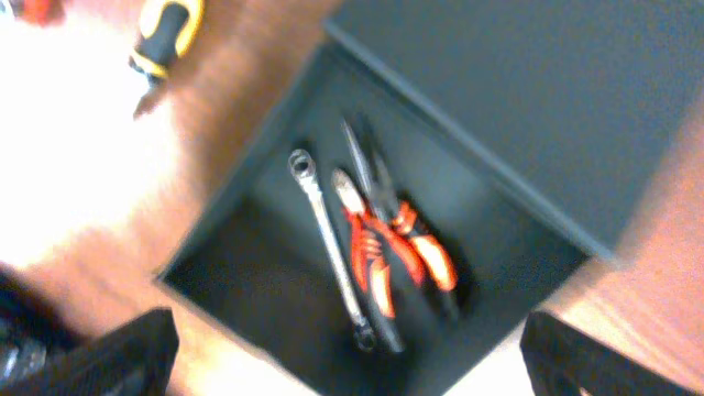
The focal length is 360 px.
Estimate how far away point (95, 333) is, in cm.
33.3
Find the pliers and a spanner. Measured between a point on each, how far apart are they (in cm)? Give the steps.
Pliers: at (392, 238), depth ≈ 27.0 cm
Spanner: at (301, 164), depth ≈ 27.1 cm
Difference in the image plane ≈ 8.8 cm
Depth difference = 27.1 − 27.0 = 0.1 cm
Straight-line distance = √(difference in the image plane² + depth difference²) = √(8.8² + 0.1²) = 8.8 cm
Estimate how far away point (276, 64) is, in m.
0.26
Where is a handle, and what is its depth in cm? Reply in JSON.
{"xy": [172, 17], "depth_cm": 23.5}
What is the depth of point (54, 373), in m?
0.06
